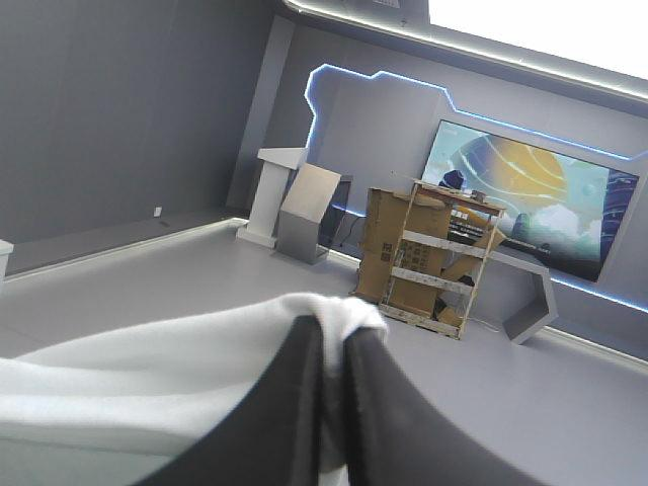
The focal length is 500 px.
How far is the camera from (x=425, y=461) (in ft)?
0.219

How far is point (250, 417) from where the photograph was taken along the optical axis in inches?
3.04

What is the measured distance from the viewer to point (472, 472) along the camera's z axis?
0.203ft

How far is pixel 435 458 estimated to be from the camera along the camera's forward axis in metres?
0.067

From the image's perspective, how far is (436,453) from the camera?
6.8 cm
